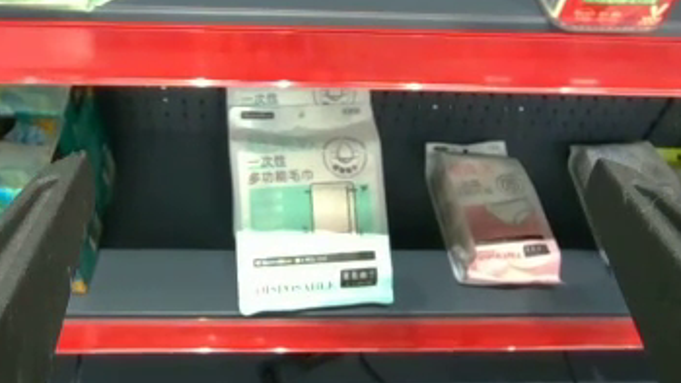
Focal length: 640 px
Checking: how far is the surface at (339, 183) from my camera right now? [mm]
The camera is separated from the surface at (339, 183) by 727 mm.

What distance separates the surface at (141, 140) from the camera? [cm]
The surface at (141, 140) is at a depth of 82.9 cm.

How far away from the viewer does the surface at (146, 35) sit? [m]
Measured from the camera, the surface at (146, 35) is 0.386 m away.

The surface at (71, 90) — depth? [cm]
The surface at (71, 90) appears at a camera distance of 63.7 cm.

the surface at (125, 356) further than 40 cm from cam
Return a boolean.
true

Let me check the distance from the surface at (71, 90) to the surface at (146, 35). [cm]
A straight line from the surface at (71, 90) to the surface at (146, 35) would be 29.7 cm long.

